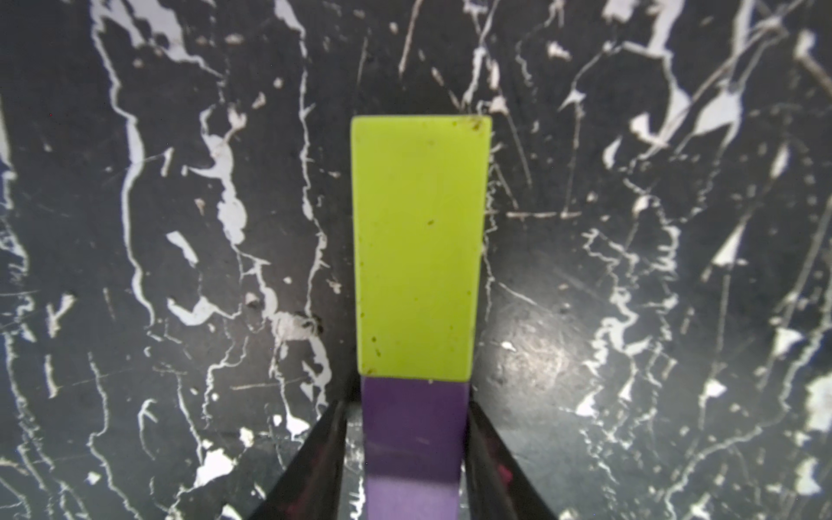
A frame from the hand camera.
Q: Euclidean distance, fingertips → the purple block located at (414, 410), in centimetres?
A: 1.9
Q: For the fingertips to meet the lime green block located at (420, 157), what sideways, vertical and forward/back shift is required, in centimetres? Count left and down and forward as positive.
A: -0.3, -7.7, 0.2
